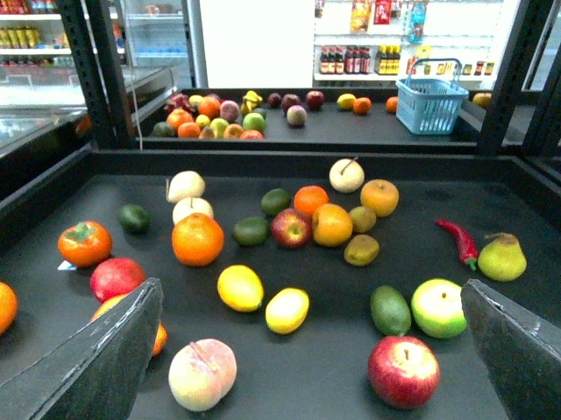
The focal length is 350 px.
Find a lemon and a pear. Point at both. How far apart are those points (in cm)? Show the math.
Lemon: at (288, 310), depth ≈ 51.4 cm
Pear: at (501, 257), depth ≈ 60.8 cm
Gap across the image ≈ 38.2 cm
Depth gap = 60.8 - 51.4 = 9.4 cm
Straight-line distance = √(gap across the image² + depth gap²) = √(38.2² + 9.4²) = 39.3 cm
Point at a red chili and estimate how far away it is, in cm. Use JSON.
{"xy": [460, 238], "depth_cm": 72.7}
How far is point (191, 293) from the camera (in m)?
0.623
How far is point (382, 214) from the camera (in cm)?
81.8
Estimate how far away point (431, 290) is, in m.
0.540
